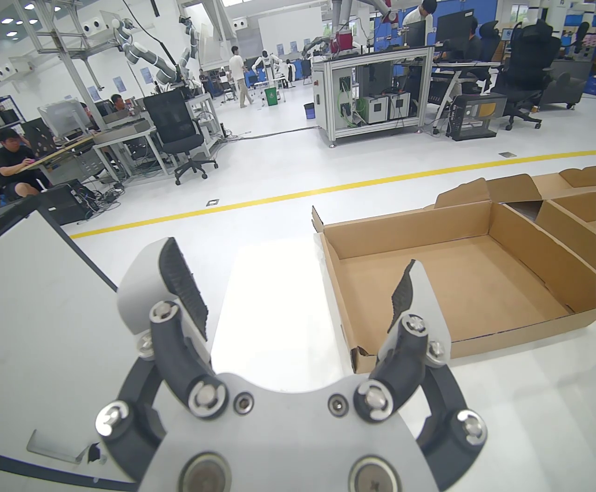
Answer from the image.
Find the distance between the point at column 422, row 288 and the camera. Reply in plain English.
It's about 0.10 metres away.
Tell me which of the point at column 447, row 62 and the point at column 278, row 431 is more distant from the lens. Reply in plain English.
The point at column 447, row 62 is more distant.
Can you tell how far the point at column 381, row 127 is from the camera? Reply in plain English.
Its depth is about 2.88 metres.
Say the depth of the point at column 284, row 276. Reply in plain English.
0.43 metres, roughly.
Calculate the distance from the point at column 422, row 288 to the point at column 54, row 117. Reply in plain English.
Just about 4.36 metres.
